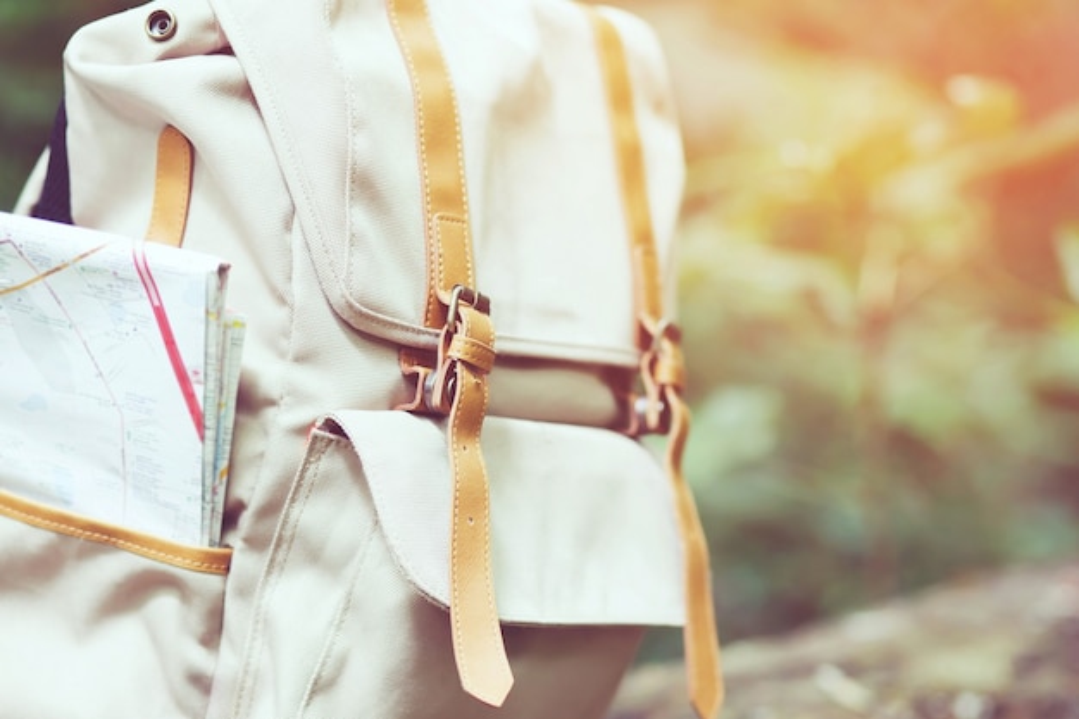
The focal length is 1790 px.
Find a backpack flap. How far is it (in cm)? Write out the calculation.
Position in the image: (538, 518)
Endpoints: (321, 425), (679, 569)
Size in the image = sqrt((679 - 321)^2 + (569 - 425)^2) = 386 px
True size: about 16.5 cm
Depth = focal length * true size / size in the image = 1790 * 16.5 / 386 = 76.5 cm
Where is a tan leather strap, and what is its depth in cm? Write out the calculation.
Position in the image: (171, 188)
Endpoints: (166, 243), (174, 128)
Size in the image = sqrt((174 - 166)^2 + (243 - 128)^2) = 115 px
True size: about 4.7 cm
Depth = focal length * true size / size in the image = 1790 * 4.7 / 115 = 73.2 cm
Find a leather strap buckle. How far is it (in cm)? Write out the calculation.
Position in the image: (459, 347)
Endpoints: (436, 412), (478, 292)
Size in the image = sqrt((478 - 436)^2 + (412 - 292)^2) = 127 px
True size: about 5.1 cm
Depth = focal length * true size / size in the image = 1790 * 5.1 / 127 = 71.9 cm
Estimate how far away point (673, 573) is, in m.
0.81
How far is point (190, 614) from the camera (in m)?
0.72
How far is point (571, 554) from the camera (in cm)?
76.6
